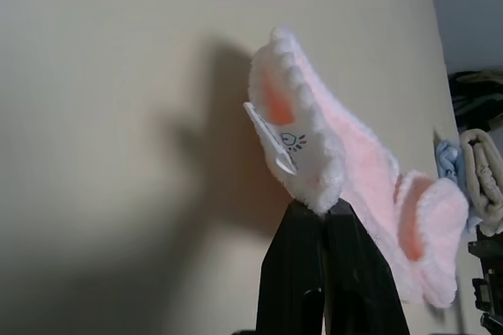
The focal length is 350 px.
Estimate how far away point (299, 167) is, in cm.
11.2
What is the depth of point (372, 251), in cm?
8.6
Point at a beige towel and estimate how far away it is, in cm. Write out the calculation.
Position in the image: (491, 193)
Opposite edges: (470, 130), (502, 229)
Apparent span = sqrt((502 - 470)^2 + (229 - 130)^2) = 104 px
Physical span: about 16.6 cm
Depth = focal length * physical span / apparent span = 350 * 16.6 / 104 = 55.9 cm
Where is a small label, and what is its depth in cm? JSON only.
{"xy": [283, 159], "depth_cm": 11.3}
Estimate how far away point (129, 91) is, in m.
0.126
